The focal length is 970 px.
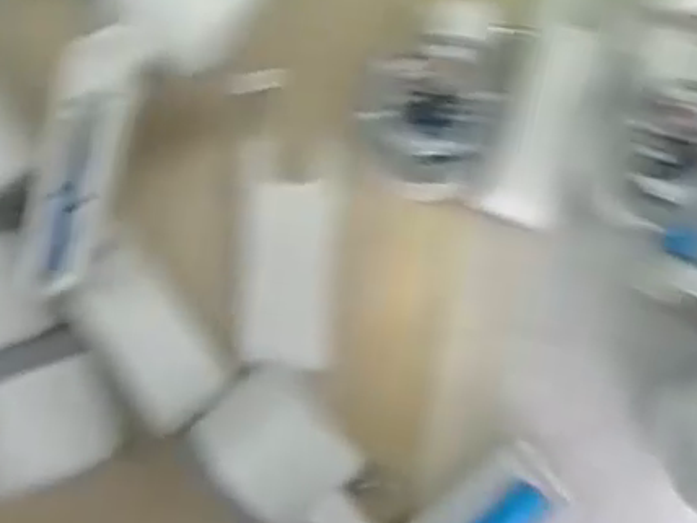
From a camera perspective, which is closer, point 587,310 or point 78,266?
point 78,266

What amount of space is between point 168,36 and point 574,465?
0.840ft

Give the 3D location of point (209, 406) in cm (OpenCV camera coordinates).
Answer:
(-5.8, 6.0, 40.1)

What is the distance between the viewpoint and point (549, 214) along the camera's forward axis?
431 mm

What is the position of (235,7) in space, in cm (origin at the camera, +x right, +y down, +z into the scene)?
(-4.6, -10.4, 39.6)

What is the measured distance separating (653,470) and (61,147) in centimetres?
29.0

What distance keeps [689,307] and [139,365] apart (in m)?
0.238

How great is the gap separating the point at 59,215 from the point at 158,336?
0.068 metres

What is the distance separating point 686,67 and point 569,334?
126mm

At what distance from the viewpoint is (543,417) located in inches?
17.30

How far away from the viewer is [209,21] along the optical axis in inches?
15.42

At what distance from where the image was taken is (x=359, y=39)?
1.374 feet

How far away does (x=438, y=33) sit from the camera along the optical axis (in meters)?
0.414

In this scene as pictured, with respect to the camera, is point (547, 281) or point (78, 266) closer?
point (78, 266)

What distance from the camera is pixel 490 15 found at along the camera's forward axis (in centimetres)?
41.7

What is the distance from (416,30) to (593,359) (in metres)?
0.165

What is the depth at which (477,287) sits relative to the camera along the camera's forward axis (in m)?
0.436

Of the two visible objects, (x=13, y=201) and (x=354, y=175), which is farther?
(x=354, y=175)

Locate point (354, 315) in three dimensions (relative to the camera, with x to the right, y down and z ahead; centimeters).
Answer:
(0.2, 2.4, 42.8)

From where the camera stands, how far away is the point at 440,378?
1.431ft

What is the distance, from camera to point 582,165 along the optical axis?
428 mm
